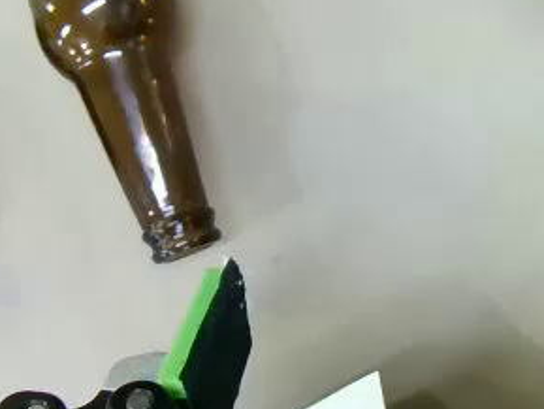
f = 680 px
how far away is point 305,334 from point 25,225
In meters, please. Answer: about 0.116 meters
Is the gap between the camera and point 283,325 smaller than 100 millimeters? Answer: nope
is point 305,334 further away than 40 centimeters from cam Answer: nope
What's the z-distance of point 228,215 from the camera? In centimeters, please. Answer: about 22.7 centimeters
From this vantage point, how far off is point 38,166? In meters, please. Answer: about 0.252 meters
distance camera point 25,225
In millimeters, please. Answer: about 253 millimeters
